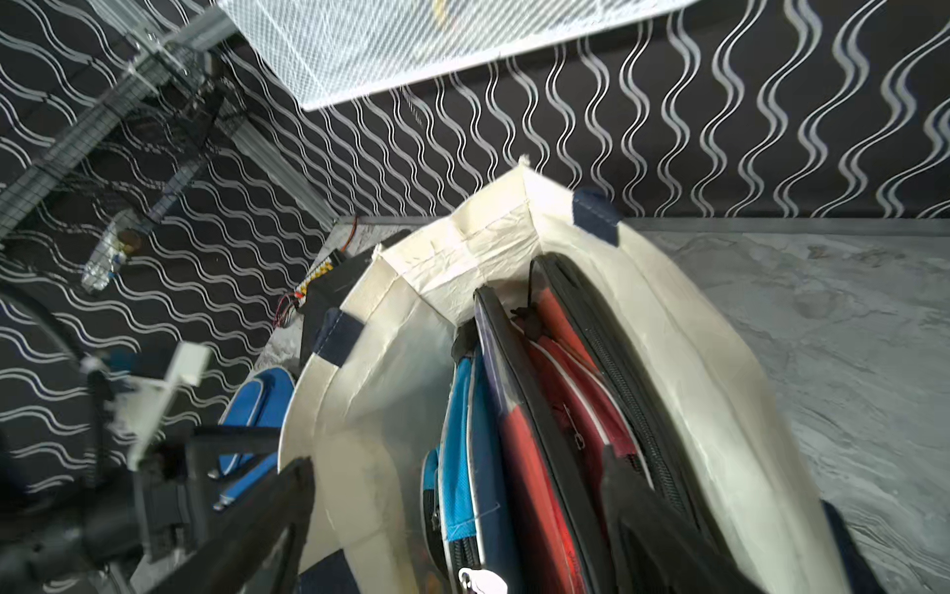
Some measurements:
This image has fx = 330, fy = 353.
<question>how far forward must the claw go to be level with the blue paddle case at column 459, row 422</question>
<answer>12.7 cm.</answer>
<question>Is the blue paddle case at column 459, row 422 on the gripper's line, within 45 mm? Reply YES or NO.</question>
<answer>NO.</answer>
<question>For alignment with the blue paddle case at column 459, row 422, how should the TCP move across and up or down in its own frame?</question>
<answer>0.4 cm to the left; 11.2 cm down.</answer>
